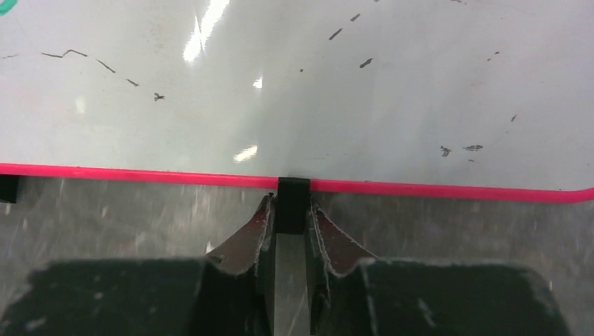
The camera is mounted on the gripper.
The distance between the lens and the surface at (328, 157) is 13.1 centimeters.
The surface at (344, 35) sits 12.7 centimeters from the camera.
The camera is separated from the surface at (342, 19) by 12.8 centimeters.
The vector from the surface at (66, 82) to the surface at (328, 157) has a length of 12.0 centimeters.
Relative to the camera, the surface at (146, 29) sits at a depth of 13.1 centimeters.
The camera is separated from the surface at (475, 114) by 12.9 centimeters.
